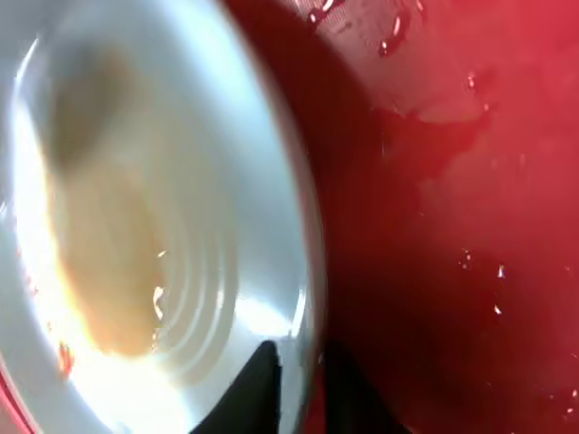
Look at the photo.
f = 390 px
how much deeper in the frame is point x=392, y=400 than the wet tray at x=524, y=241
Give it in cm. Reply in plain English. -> From the viewpoint, point x=392, y=400 is farther than the wet tray at x=524, y=241 by approximately 2 cm.
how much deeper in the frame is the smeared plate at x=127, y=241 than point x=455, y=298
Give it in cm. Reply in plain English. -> From the viewpoint, the smeared plate at x=127, y=241 is farther than point x=455, y=298 by approximately 6 cm.
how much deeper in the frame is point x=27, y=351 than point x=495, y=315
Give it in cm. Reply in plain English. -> From the viewpoint, point x=27, y=351 is farther than point x=495, y=315 by approximately 11 cm.
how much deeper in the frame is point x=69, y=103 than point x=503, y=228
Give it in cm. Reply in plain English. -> From the viewpoint, point x=69, y=103 is farther than point x=503, y=228 by approximately 7 cm.
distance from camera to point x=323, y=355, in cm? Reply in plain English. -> The estimated depth of point x=323, y=355 from the camera is 9 cm.
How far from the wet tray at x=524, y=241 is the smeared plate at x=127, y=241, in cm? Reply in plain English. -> The actual distance between the smeared plate at x=127, y=241 and the wet tray at x=524, y=241 is close to 12 cm.
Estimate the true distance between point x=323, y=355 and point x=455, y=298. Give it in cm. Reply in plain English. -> Between point x=323, y=355 and point x=455, y=298, the distance is 3 cm.
